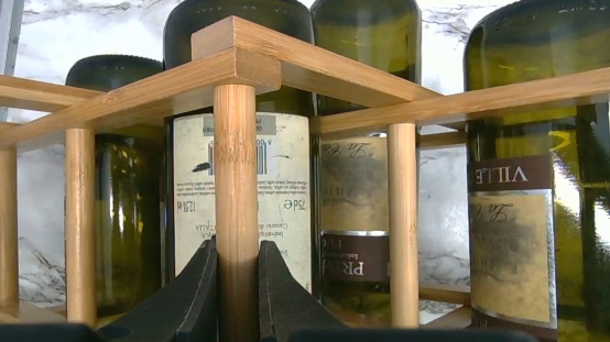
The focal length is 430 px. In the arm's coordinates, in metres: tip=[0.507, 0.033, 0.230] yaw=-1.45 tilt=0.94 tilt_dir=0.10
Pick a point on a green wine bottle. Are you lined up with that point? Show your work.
Green wine bottle: at (285, 166)
Going straight down, the gripper lands at: (241, 251)
Error right in the image: about 0.017 m
Error up in the image: about 0.033 m
Image right, in the arm's axes = (cos(yaw), sin(yaw)) = (cos(-1.45), sin(-1.45)) = (0.121, -0.993)
Image up, in the arm's axes = (-sin(yaw), cos(yaw)) = (0.993, 0.121)
Move = error right * image right + error up * image up = 0.017 * (0.121, -0.993) + 0.033 * (0.993, 0.121) = (0.035, -0.013) m
Target = tip + move = (0.507, 0.033) + (0.035, -0.013) = (0.542, 0.020) m
Distance to move = sqrt(0.035^2 + (-0.013)^2) = 0.037 m
Lined up (within 0.02 m)? 0.037 >= 0.02, so no
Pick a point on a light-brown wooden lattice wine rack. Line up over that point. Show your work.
Light-brown wooden lattice wine rack: at (243, 59)
Going straight down, the gripper lands at: (241, 251)
Error right in the image: about 0.001 m
Error up in the image: about 0.058 m
Image right, in the arm's axes = (cos(yaw), sin(yaw)) = (cos(-1.45), sin(-1.45)) = (0.121, -0.993)
Image up, in the arm's axes = (-sin(yaw), cos(yaw)) = (0.993, 0.121)
Move = error right * image right + error up * image up = 0.001 * (0.121, -0.993) + 0.058 * (0.993, 0.121) = (0.058, 0.006) m
Target = tip + move = (0.507, 0.033) + (0.058, 0.006) = (0.565, 0.039) m
Distance to move = sqrt(0.058^2 + 0.006^2) = 0.058 m
Already lined up (within 0.02 m)? 0.058 >= 0.02, so no
